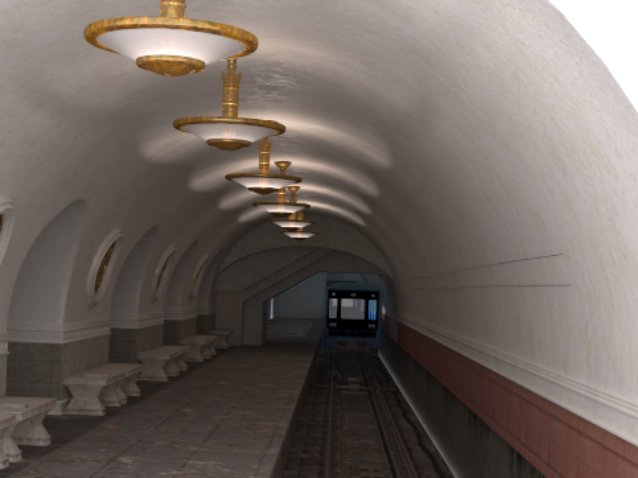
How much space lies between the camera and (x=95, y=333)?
59.5 ft

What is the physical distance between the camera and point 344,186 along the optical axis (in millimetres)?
22535

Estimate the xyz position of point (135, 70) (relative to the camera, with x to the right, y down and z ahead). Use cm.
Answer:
(-171, -157, 1095)

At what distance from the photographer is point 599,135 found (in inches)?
253

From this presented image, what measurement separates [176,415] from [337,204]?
12089 millimetres

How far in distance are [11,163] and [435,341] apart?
476 inches

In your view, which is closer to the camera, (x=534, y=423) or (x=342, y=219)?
(x=534, y=423)

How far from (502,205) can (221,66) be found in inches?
124

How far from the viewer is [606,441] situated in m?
7.90

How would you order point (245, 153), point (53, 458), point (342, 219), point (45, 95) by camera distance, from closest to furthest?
point (45, 95) → point (53, 458) → point (245, 153) → point (342, 219)

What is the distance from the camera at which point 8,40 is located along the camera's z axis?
8521mm

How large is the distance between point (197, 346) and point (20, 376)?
12.1m

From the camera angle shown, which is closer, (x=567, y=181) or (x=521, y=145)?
(x=567, y=181)

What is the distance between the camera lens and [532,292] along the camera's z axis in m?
10.6

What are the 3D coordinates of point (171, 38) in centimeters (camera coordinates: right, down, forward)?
(-82, -110, 650)

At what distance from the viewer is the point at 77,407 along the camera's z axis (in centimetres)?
1601

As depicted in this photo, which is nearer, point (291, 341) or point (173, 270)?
point (173, 270)

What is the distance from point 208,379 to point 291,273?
44.4 ft

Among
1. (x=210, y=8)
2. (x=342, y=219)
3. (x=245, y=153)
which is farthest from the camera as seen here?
(x=342, y=219)

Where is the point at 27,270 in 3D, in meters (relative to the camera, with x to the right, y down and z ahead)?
(-3.97, 0.42, 15.91)

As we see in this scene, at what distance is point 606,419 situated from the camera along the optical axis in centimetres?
785

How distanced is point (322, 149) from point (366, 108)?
5333 millimetres

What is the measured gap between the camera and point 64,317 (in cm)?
1601
